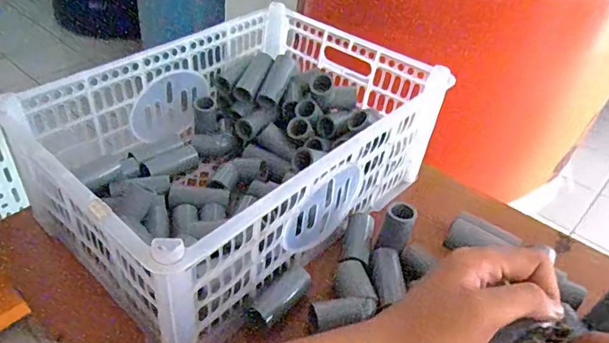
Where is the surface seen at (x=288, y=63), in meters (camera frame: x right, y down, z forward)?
(-0.025, -0.137, 0.604)

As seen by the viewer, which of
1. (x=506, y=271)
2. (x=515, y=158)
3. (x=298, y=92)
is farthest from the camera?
(x=515, y=158)

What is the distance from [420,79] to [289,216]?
0.254 m

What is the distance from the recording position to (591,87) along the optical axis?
102.5 centimetres

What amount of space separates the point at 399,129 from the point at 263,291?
22.4 centimetres

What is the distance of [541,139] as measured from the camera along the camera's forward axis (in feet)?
3.475

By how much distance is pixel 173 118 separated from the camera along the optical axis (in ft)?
1.894

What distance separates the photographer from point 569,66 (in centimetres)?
98.8

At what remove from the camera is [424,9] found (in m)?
0.943

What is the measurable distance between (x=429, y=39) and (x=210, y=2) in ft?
4.358

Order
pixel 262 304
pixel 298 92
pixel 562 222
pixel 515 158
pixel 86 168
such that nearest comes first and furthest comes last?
1. pixel 262 304
2. pixel 86 168
3. pixel 298 92
4. pixel 515 158
5. pixel 562 222

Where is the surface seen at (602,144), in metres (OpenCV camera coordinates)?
(1.159, -0.100, 2.007)

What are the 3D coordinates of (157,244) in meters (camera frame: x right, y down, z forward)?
(-0.097, 0.047, 0.288)

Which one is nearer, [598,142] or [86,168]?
[86,168]

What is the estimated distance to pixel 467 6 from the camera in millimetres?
935

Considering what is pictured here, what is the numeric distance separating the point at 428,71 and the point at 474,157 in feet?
1.843

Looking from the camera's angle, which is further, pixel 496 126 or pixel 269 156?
pixel 496 126

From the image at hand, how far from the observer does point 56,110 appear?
44.6cm

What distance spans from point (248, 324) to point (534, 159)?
2.893 ft

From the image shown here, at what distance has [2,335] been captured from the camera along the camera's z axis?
94.0cm

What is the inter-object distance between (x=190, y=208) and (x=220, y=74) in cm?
19.8

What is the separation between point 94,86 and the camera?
468 millimetres

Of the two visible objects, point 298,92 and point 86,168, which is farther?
point 298,92
